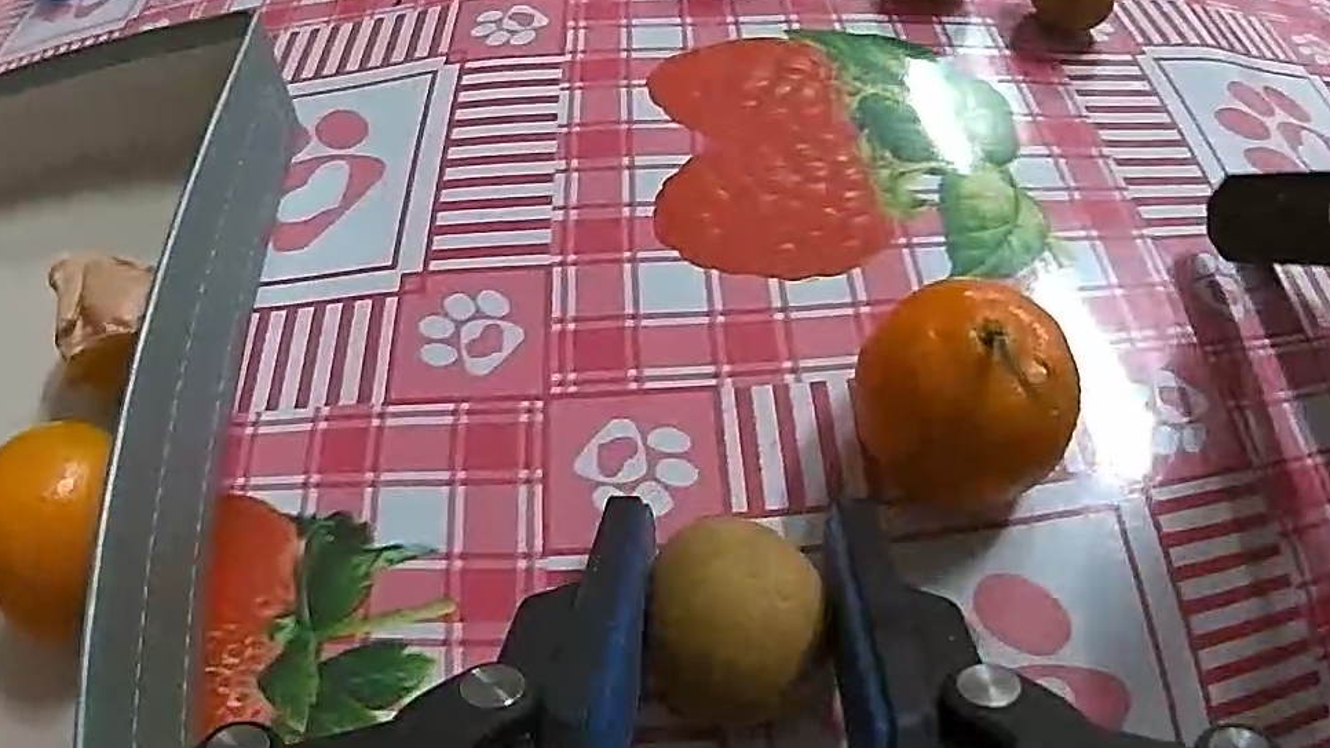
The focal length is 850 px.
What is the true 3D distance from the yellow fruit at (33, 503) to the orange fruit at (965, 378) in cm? 13.6
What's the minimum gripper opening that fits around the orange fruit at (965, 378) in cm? 3.4
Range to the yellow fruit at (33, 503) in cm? 8.9
